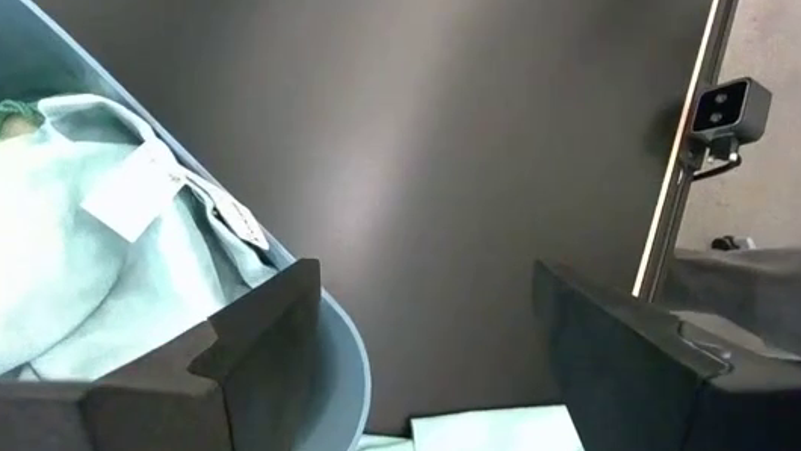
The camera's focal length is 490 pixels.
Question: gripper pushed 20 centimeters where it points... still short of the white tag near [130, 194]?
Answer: no

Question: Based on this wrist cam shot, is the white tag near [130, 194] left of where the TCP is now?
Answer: yes

